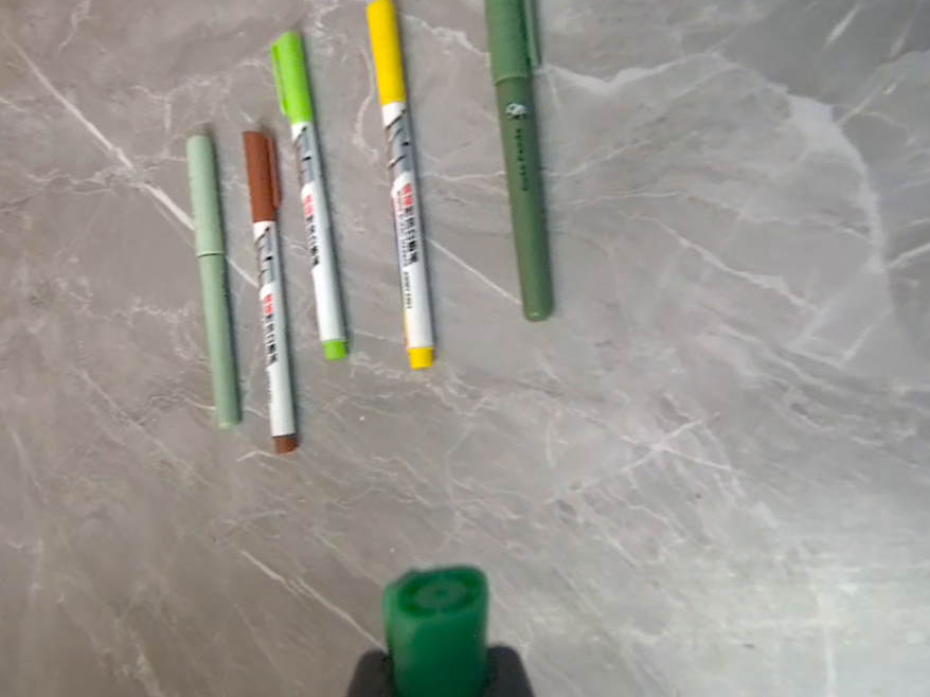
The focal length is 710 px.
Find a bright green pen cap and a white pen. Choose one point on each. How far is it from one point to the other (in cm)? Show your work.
Bright green pen cap: pixel (292, 84), depth ≈ 32.6 cm
White pen: pixel (265, 190), depth ≈ 33.7 cm
Gap in the image plane ≈ 4.6 cm
Depth gap = 33.7 - 32.6 = 1.1 cm
Total distance = √(gap in the image plane² + depth gap²) = √(4.6² + 1.1²) = 4.7 cm
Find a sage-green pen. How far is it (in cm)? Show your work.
Pixel: (208, 221)
Opposite edges: (199, 134), (228, 427)
Span in pixels = √((228 - 199)² + (427 - 134)²) = 294 px
True span ≈ 14.0 cm
Distance = focal length · true span / span in pixels = 710 · 14.0 / 294 = 33.8 cm
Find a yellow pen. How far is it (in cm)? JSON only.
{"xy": [419, 340], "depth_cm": 28.0}
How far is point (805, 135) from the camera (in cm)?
21.0
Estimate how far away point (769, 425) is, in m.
0.213
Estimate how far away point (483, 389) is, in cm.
27.2
